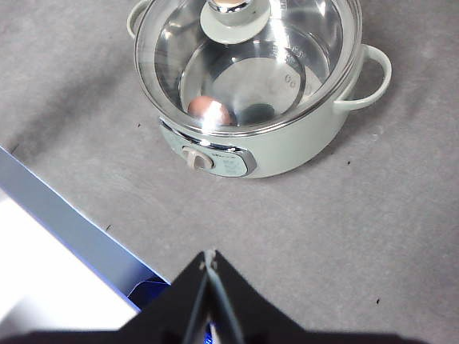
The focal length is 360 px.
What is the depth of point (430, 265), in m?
0.40
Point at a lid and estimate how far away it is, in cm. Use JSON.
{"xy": [225, 74], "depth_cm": 51.5}
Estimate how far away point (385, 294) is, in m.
0.40
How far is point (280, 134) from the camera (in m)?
0.36
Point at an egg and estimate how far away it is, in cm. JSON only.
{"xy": [205, 108], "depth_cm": 45.8}
